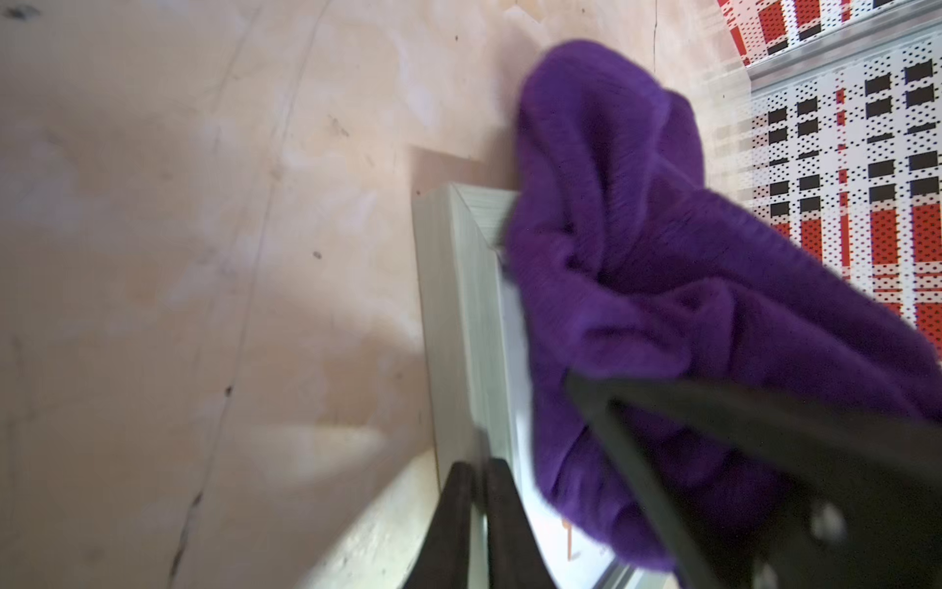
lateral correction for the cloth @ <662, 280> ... right
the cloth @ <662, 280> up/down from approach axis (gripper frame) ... up 4.4 cm
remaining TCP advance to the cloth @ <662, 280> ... 3.2 cm
